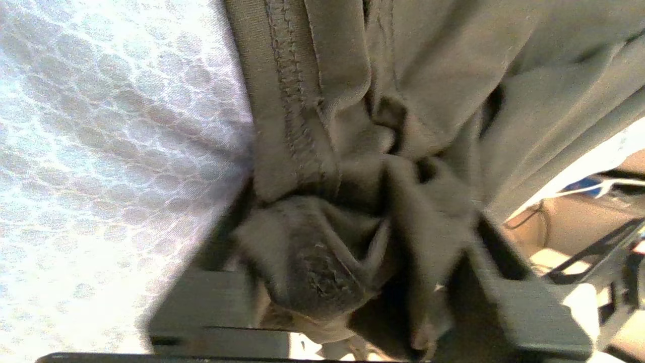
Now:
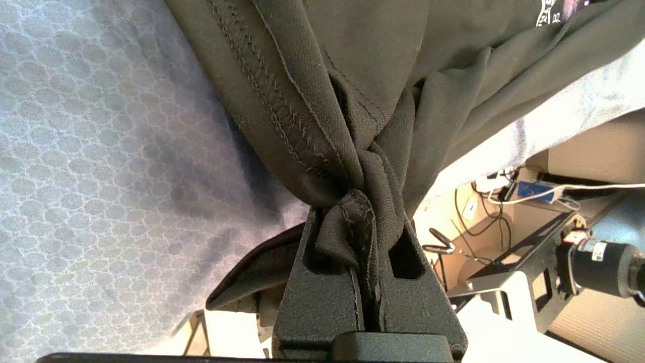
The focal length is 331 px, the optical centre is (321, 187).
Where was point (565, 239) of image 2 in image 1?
[635, 249]
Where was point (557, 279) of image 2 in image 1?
[622, 291]
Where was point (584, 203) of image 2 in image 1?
[637, 199]
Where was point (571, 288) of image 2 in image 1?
[637, 302]
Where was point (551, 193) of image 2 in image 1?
[599, 188]
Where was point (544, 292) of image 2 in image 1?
[608, 305]
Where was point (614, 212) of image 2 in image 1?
out of view
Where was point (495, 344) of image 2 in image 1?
out of view
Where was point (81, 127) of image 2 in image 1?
[173, 167]
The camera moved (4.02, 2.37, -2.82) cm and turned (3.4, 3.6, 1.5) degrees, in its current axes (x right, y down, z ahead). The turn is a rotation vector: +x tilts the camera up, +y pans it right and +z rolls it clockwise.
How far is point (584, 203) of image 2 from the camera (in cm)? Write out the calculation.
In image 1: (637, 199)
Lens distortion: small
Without the rotation = (637, 199) rotated by (-3.4, -3.6, -1.5) degrees = (601, 210)
Shift in x = 601 - 584 = 17 px
Pixels from centre = 601 - 321 = 280 px
Depth = (focal length × move right - pixels from centre × move ahead) / shift = (331 × 4.02 - 280 × (-2.82)) / 17 = (1330.62 - (-789.6)) / 17 = 2120.22 / 17 = 124.7 cm
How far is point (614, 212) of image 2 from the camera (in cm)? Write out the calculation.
In image 1: out of view, so can't triangulate
Depth ≈ 116.5 cm
